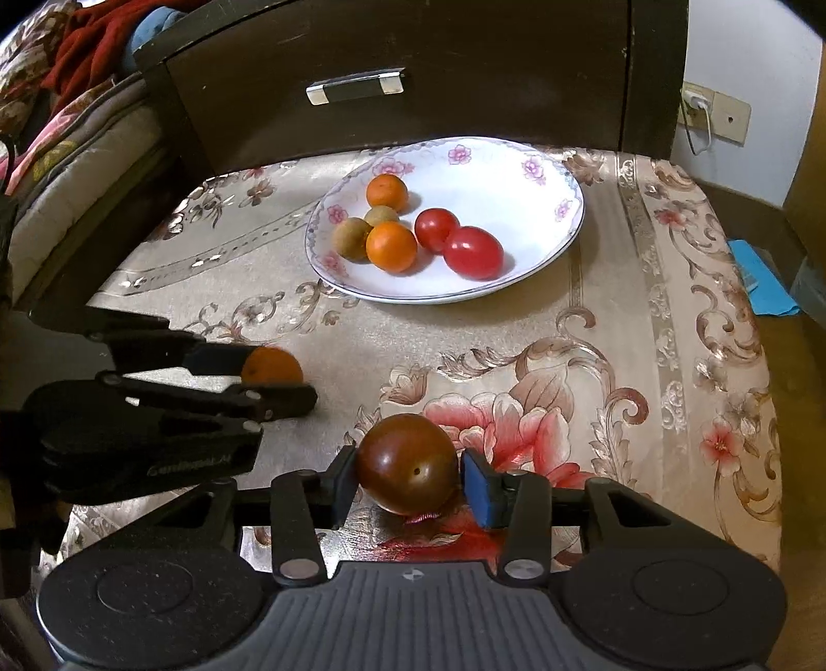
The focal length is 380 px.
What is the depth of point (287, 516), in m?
0.073
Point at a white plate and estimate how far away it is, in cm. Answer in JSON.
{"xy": [503, 187], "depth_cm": 26.1}
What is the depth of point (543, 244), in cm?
21.2
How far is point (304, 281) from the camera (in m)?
0.265
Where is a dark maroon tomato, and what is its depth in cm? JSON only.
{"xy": [474, 255], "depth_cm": 20.2}
